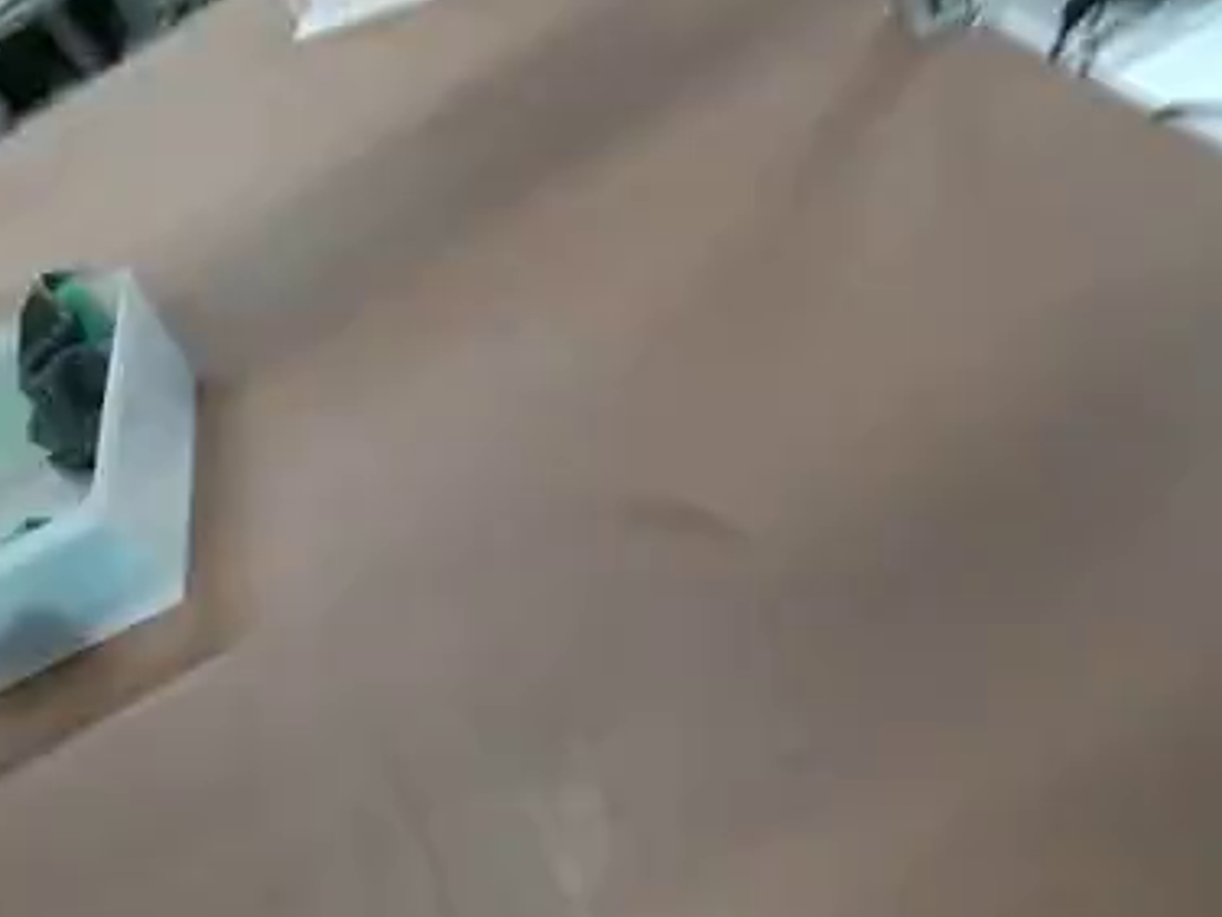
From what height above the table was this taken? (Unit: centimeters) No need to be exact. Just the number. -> 45
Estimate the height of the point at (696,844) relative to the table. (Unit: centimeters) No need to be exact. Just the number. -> 0
